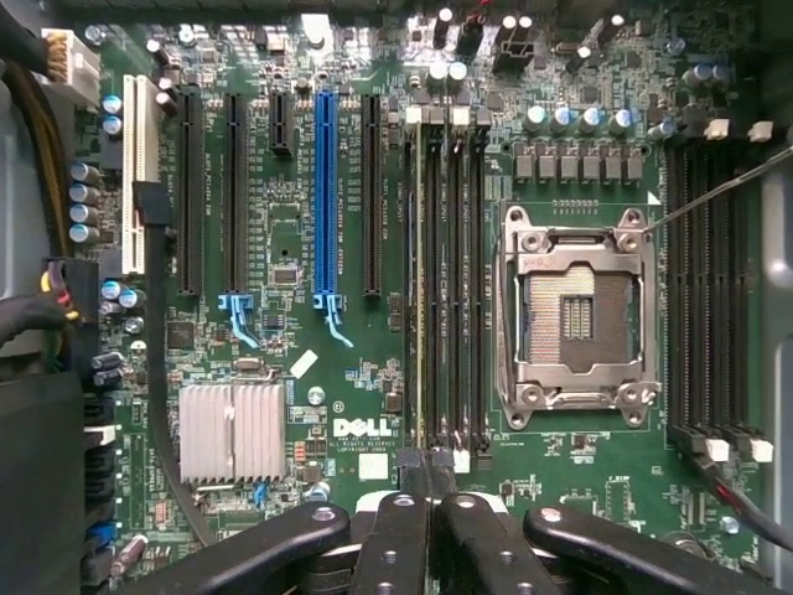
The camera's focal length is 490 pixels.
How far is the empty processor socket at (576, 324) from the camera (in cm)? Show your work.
Real size ≈ 8.3 cm
Opposite edges: (575, 229), (577, 410)
Size in the image = √((577 - 575)² + (410 - 229)²) = 181 px
Distance = focal length × real size / size in the image = 490 × 8.3 / 181 = 22.5 cm
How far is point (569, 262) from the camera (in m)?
0.223
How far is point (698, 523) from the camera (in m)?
0.231
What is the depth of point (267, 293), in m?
0.224
